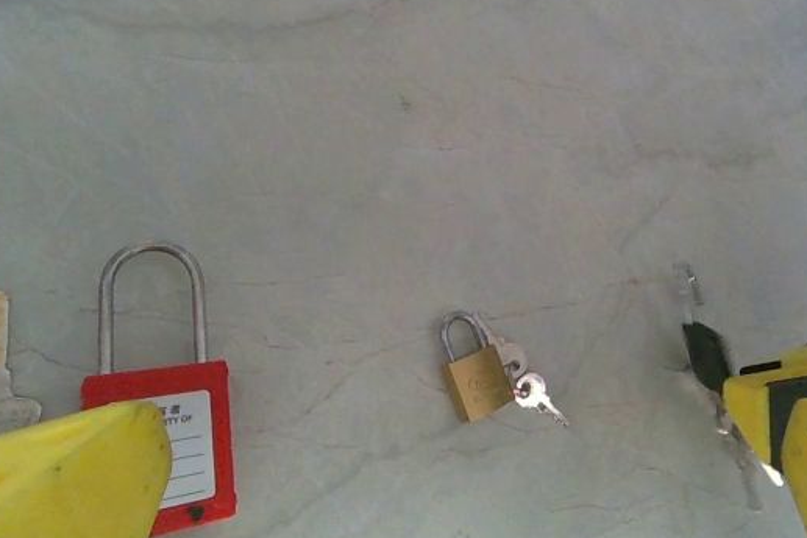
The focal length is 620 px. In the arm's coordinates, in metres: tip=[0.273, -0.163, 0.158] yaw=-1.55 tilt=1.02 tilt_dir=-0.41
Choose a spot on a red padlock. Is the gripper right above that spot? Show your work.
Red padlock: pixel (189, 395)
Where the gripper would land: (234, 462)
Offset right in the image ≈ -0.021 m
Offset up in the image ≈ 0.017 m
Image right, in the arm's axes = (cos(yaw), sin(yaw)) = (cos(-1.55), sin(-1.55)) = (0.021, -1.000)
Image up, in the arm's axes = (-sin(yaw), cos(yaw)) = (1.000, 0.021)
Move = offset right × image right + offset up × image up = -0.021 × (0.021, -1.000) + 0.017 × (1.000, 0.021) = (0.017, 0.021) m
New position = tip + move = (0.273, -0.163) + (0.017, 0.021) = (0.290, -0.142) m
Distance to move = √(0.017² + 0.021²) = 0.027 m
Lined up (within 0.02 m)? 0.027 ≥ 0.02, so no
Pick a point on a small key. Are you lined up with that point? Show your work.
Small key: pixel (529, 389)
Where the gripper would land: (234, 462)
Offset right in the image ≈ 0.120 m
Offset up in the image ≈ 0.031 m
Image right, in the arm's axes = (cos(yaw), sin(yaw)) = (cos(-1.55), sin(-1.55)) = (0.021, -1.000)
Image up, in the arm's axes = (-sin(yaw), cos(yaw)) = (1.000, 0.021)
Move = offset right × image right + offset up × image up = 0.120 × (0.021, -1.000) + 0.031 × (1.000, 0.021) = (0.034, -0.119) m
New position = tip + move = (0.273, -0.163) + (0.034, -0.119) = (0.307, -0.282) m
Distance to move = √(0.034² + (-0.119)²) = 0.124 m
Lined up (within 0.02 m)? 0.124 ≥ 0.02, so no
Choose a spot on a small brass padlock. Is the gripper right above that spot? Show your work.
Small brass padlock: pixel (481, 389)
Where the gripper would land: (234, 462)
Offset right in the image ≈ 0.090 m
Offset up in the image ≈ 0.028 m
Image right, in the arm's axes = (cos(yaw), sin(yaw)) = (cos(-1.55), sin(-1.55)) = (0.021, -1.000)
Image up, in the arm's axes = (-sin(yaw), cos(yaw)) = (1.000, 0.021)
Move = offset right × image right + offset up × image up = 0.090 × (0.021, -1.000) + 0.028 × (1.000, 0.021) = (0.030, -0.089) m
New position = tip + move = (0.273, -0.163) + (0.030, -0.089) = (0.303, -0.252) m
Distance to move = √(0.030² + (-0.089)²) = 0.094 m
Lined up (within 0.02 m)? 0.094 ≥ 0.02, so no
